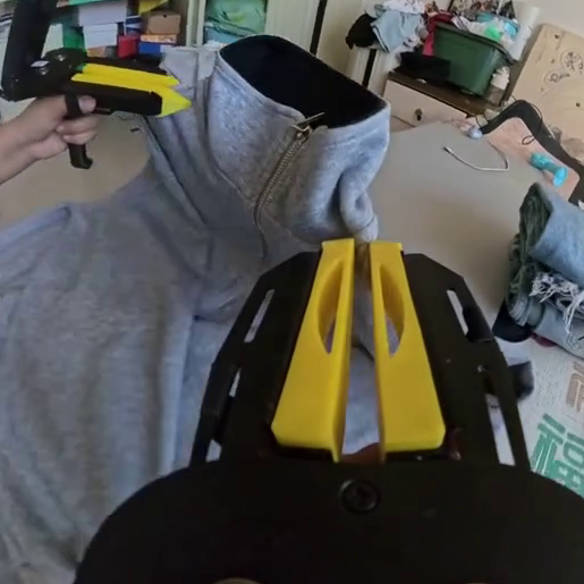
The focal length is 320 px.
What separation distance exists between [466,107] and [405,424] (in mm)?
1733

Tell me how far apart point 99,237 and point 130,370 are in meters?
0.205

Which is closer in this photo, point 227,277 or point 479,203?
point 227,277

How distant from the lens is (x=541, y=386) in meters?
0.320

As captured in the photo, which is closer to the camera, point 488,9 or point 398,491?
point 398,491

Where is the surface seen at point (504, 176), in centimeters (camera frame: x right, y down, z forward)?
(61.3, -33.0, 74.7)

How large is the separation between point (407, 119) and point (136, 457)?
1802 mm

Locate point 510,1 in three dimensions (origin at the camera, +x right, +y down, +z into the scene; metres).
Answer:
(1.198, -1.686, 1.039)

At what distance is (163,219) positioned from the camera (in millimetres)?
423

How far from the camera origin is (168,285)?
0.356m

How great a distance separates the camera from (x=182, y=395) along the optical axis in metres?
0.285

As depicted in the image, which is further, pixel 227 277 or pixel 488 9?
pixel 488 9

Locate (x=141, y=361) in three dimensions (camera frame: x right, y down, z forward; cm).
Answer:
(-14.5, 6.7, 29.1)

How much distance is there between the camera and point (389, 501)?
4.6 centimetres

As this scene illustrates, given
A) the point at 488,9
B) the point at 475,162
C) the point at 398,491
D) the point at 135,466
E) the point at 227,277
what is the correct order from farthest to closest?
the point at 488,9, the point at 475,162, the point at 227,277, the point at 135,466, the point at 398,491

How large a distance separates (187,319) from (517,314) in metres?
0.413

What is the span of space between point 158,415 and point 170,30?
215.6 cm

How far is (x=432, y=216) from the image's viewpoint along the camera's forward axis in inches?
21.61

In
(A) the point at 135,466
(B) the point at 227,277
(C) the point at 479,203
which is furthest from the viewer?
(C) the point at 479,203

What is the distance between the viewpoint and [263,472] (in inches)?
2.17

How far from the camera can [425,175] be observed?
66.7 centimetres

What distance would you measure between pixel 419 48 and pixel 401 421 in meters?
2.072

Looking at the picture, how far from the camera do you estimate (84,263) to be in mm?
358
